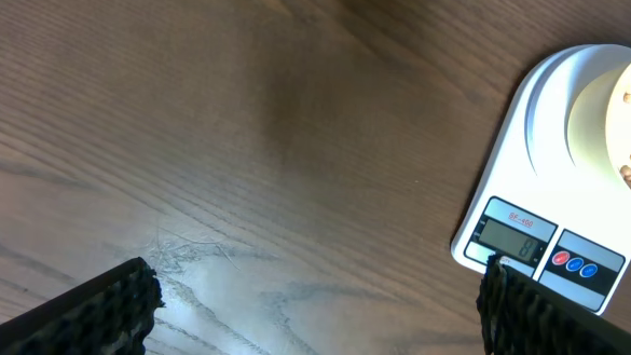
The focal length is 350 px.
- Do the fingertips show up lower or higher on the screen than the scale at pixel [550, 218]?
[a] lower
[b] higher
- a
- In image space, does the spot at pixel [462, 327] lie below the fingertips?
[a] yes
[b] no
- a
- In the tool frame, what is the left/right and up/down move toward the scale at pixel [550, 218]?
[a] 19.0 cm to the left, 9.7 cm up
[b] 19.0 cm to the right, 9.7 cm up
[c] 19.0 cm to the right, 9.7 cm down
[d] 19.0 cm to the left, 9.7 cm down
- c
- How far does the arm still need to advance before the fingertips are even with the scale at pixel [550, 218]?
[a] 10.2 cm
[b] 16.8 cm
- b
